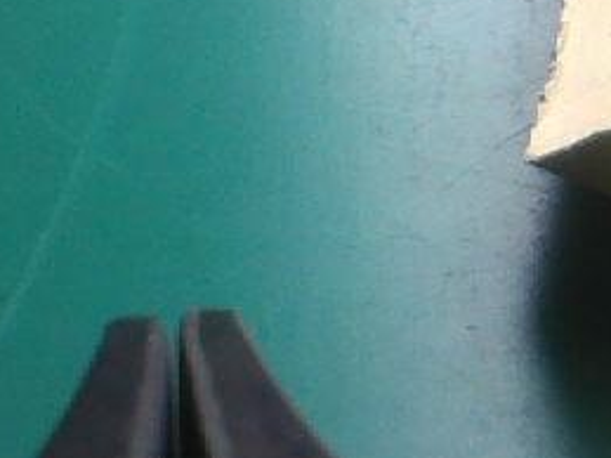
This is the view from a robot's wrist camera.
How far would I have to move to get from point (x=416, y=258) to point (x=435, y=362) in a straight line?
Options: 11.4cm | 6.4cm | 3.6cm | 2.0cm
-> 3.6cm
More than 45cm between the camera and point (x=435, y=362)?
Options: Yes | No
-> No
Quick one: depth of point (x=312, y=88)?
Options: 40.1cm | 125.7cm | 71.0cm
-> 40.1cm
